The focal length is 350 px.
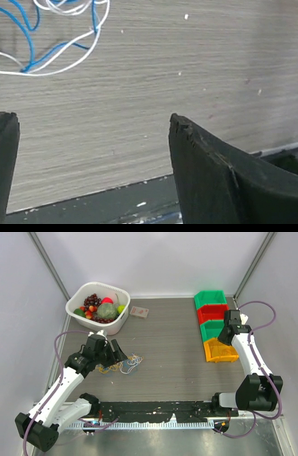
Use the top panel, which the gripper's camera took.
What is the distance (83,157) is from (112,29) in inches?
5.12

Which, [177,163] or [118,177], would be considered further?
[118,177]

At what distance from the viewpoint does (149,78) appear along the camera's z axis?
1.204 ft

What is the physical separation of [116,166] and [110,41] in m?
0.14

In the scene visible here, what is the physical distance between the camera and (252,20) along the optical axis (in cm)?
43.6

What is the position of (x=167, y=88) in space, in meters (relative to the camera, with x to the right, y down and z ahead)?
(0.019, -0.026, 0.389)

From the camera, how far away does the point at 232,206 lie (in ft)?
0.28

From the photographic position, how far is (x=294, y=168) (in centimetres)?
57.6

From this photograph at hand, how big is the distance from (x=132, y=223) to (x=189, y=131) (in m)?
0.34

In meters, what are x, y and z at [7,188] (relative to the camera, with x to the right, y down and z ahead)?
(-0.053, 0.029, 0.130)

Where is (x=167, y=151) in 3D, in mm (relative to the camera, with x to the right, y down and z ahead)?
(20, 46, 427)

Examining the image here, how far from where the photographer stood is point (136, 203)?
427mm

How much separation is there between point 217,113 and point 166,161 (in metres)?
0.09

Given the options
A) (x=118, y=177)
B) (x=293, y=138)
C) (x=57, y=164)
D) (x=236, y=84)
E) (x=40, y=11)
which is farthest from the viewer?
(x=293, y=138)

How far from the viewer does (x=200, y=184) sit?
110 mm

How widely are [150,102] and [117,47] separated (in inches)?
3.13

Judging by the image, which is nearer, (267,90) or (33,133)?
(33,133)

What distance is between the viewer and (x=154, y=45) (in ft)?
1.17

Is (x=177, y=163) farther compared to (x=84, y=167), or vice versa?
(x=84, y=167)

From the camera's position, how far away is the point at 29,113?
295 mm

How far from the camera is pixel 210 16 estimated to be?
0.39m

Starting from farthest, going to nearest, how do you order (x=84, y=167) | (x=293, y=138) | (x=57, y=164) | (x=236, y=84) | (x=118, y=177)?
(x=293, y=138)
(x=236, y=84)
(x=118, y=177)
(x=84, y=167)
(x=57, y=164)

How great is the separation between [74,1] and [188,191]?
21.1cm
